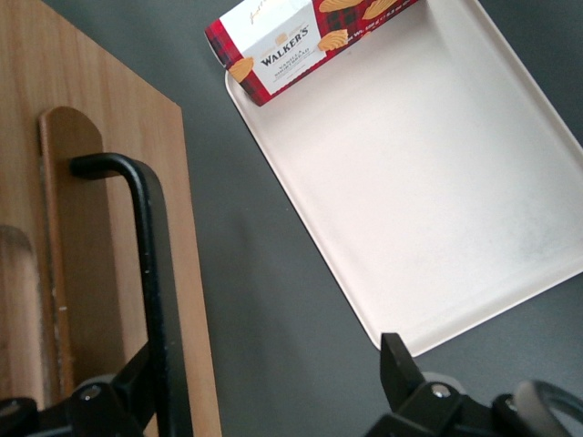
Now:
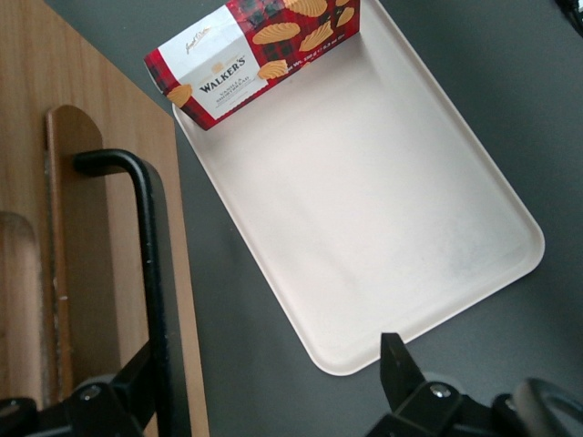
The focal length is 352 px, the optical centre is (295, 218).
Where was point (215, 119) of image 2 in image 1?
[270, 94]
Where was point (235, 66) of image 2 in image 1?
[298, 36]
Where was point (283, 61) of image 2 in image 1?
[345, 31]
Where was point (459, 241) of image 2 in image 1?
[531, 223]
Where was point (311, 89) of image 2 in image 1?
[372, 61]
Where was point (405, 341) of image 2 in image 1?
[471, 326]
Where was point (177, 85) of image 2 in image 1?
[240, 58]
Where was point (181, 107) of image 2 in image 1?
[240, 82]
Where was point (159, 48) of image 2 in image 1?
[221, 19]
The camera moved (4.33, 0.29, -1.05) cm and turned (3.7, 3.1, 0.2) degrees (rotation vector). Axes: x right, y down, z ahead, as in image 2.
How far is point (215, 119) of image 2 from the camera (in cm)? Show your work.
In image 1: (270, 94)
Lens distortion: small
Without the rotation = (270, 94) rotated by (-3.7, -3.1, -0.2) degrees = (251, 119)
Shift in x = 251 - 215 = 36 px
Pixels from centre = 251 - 295 = -44 px
Depth = (focal length * move right - pixels from centre * move ahead) / shift = (352 * 4.33 - (-44) * (-1.05)) / 36 = (1524.16 - 46.2) / 36 = 1477.96 / 36 = 41.1 cm
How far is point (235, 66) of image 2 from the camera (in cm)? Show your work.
In image 1: (298, 36)
Lens distortion: small
Without the rotation = (298, 36) rotated by (-3.7, -3.1, -0.2) degrees = (279, 64)
Shift in x = 279 - 235 = 44 px
Pixels from centre = 279 - 295 = -16 px
Depth = (focal length * move right - pixels from centre * move ahead) / shift = (352 * 4.33 - (-16) * (-1.05)) / 44 = (1524.16 - 16.8) / 44 = 1507.36 / 44 = 34.3 cm
